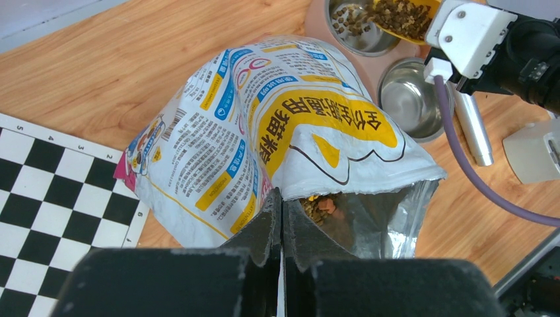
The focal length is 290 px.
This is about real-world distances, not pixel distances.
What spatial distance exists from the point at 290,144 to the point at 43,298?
0.41m

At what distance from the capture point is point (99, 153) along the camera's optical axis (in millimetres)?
385

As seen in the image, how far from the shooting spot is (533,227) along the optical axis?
53.0 centimetres

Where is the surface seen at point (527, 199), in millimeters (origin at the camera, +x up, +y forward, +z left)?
(-73, 532, -458)

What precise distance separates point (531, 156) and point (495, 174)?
60 millimetres

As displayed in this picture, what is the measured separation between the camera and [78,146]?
0.38 metres

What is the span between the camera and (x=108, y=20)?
1.318 ft

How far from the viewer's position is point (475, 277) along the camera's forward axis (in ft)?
0.11

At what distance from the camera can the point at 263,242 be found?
0.267 ft

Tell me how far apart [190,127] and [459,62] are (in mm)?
251

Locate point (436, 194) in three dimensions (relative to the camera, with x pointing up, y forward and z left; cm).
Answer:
(-5.8, 49.3, -26.3)

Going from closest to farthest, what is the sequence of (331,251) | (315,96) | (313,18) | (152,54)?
(331,251) < (315,96) < (152,54) < (313,18)

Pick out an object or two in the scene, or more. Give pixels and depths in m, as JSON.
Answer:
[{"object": "loaded scoop", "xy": [403, 13], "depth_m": 0.409}]

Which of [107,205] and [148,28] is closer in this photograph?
[107,205]

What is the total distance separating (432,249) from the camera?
0.48 metres

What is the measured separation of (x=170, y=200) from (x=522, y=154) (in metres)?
0.59

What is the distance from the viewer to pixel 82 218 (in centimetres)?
37.5

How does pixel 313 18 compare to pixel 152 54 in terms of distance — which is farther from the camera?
pixel 313 18
